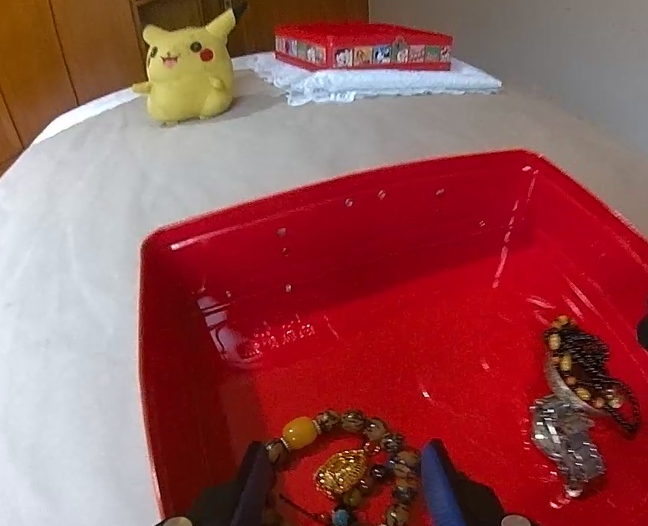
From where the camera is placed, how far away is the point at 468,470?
152 mm

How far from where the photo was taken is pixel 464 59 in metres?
1.528

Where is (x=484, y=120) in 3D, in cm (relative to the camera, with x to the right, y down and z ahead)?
(20.1, -19.4, 46.8)

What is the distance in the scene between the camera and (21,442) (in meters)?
0.172

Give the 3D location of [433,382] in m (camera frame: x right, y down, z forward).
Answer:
(0.055, 0.059, 0.189)

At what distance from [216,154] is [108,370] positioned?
27.5cm

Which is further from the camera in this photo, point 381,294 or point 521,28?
point 521,28

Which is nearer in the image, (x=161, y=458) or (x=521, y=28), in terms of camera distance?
(x=161, y=458)

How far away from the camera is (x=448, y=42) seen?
1.969 feet

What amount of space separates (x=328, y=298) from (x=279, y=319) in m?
0.031

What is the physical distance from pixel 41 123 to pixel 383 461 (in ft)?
7.090

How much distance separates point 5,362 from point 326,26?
2.482 feet

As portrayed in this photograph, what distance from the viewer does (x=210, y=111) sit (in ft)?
1.681

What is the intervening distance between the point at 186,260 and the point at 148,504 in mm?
126

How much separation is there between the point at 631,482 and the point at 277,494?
0.175 metres

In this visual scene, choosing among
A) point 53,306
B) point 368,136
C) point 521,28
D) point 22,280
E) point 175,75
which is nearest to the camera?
point 53,306

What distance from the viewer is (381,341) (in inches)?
8.32

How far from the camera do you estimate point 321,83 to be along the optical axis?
524 millimetres

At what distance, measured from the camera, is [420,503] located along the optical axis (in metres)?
0.141

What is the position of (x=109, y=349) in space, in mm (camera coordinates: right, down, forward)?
(-134, 48, 219)

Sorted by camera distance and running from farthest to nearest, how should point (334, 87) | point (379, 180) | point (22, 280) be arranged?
point (334, 87)
point (22, 280)
point (379, 180)

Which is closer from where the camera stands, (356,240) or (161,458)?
(161,458)

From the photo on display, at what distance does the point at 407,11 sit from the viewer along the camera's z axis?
71.83 inches
